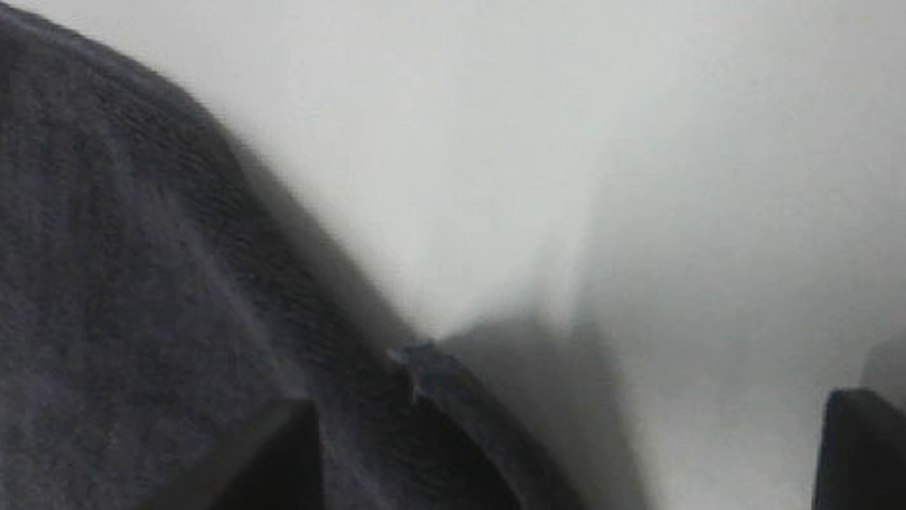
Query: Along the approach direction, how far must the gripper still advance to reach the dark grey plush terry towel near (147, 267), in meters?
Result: 0.075 m
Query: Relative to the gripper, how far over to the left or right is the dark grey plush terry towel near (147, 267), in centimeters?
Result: Left 8.1 cm
